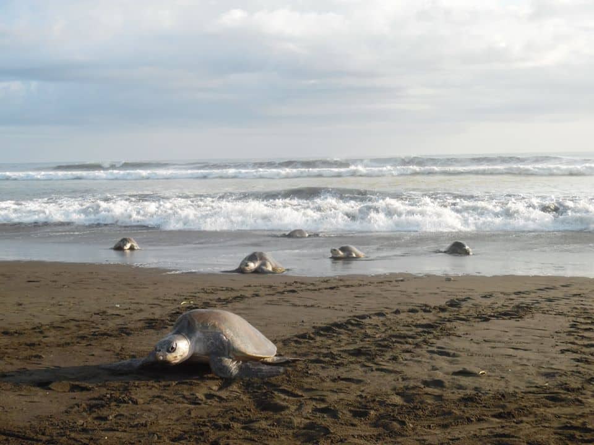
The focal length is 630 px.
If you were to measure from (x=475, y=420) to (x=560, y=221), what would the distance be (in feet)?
48.0

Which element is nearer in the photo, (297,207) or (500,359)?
(500,359)

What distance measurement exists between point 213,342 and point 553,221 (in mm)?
14438

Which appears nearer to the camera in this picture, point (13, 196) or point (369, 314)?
point (369, 314)

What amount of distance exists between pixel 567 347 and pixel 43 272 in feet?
28.2

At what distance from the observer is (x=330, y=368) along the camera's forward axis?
205 inches

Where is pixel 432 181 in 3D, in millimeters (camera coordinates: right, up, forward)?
(6516, 1983, 30594)

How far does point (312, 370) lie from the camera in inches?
202

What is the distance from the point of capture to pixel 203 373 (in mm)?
5160

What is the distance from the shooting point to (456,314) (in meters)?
7.24

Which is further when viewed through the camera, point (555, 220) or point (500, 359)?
point (555, 220)

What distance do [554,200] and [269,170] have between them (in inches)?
873

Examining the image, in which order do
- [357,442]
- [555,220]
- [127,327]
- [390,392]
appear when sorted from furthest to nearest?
[555,220]
[127,327]
[390,392]
[357,442]

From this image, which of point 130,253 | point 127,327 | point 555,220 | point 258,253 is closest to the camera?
point 127,327

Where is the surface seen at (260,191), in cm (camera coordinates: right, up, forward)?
(-147, 124, 2573)

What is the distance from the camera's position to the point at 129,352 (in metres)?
5.68

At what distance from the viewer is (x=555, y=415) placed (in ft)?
13.6

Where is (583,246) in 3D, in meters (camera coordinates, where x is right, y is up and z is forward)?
(6.26, -0.53, 13.88)

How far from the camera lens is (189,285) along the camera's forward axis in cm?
954

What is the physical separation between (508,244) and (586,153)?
61273mm

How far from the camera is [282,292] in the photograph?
350 inches

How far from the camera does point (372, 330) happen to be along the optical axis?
651 centimetres

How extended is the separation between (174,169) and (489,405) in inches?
1761
